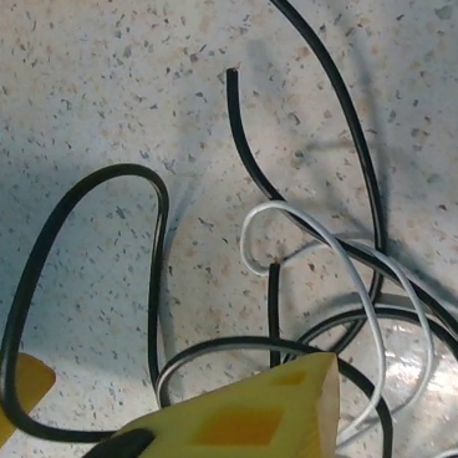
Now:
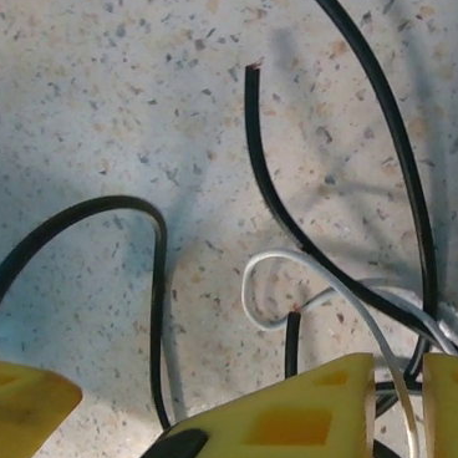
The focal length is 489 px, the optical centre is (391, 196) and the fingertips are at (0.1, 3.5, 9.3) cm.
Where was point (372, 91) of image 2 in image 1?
[329, 81]
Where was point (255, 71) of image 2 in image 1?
[234, 72]
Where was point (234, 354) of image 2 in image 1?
[223, 315]
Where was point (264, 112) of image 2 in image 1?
[246, 105]
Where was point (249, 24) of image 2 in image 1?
[233, 39]
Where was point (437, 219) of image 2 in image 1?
[381, 174]
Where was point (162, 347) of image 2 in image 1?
[158, 321]
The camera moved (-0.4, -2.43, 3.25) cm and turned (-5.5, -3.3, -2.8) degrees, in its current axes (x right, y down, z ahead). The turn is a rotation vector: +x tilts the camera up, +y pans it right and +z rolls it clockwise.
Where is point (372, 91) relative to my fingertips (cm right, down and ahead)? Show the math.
In image 1: (329, 81)
Lens distortion: small
Without the rotation = (329, 81) rotated by (5.5, 3.3, 2.8) degrees = (363, 29)
Disparity in y = 29 − 91 = -62 px
Pixels from centre = 29 − 196 = -167 px
Depth = (focal length × move down − pixels from centre × move ahead) ÷ disparity = (489 × (-2.43) − (-167) × 3.25) ÷ (-62) = (-1188.27 − (-542.75)) ÷ (-62) = -645.52 ÷ (-62) = 10.4 cm
Right of the camera = (x − centre x) × depth ÷ focal length = (372 − 391) × 10.4 ÷ 489 = -0.4 cm
Down from the camera = (y − centre y) × depth ÷ focal length = (91 − 196) × 10.4 ÷ 489 = -2.2 cm
From the fingertips = (right, down, depth) − fingertips = (-0.4, -2.2, 10.4) − (0.1, 3.5, 9.3) = (-0.5, -5.7, 1.1) cm
Would the fingertips close on that exact spot? no
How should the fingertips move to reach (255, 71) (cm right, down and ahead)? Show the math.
In image 1: (234, 72)
Lens distortion: small
Without the rotation = (234, 72) rotated by (5.5, 3.3, 2.8) degrees = (268, 16)
Disparity in y = 16 − 71 = -55 px
Pixels from centre = 16 − 196 = -180 px
Depth = (focal length × move down − pixels from centre × move ahead) ÷ disparity = (489 × (-2.43) − (-180) × 3.25) ÷ (-55) = (-1188.27 − (-585)) ÷ (-55) = -603.27 ÷ (-55) = 11.0 cm
Right of the camera = (x − centre x) × depth ÷ focal length = (255 − 391) × 11.0 ÷ 489 = -3.1 cm
Down from the camera = (y − centre y) × depth ÷ focal length = (71 − 196) × 11.0 ÷ 489 = -2.8 cm
From the fingertips = (right, down, depth) − fingertips = (-3.1, -2.8, 11.0) − (0.1, 3.5, 9.3) = (-3.2, -6.3, 1.7) cm
Would the fingertips close on that exact spot? no
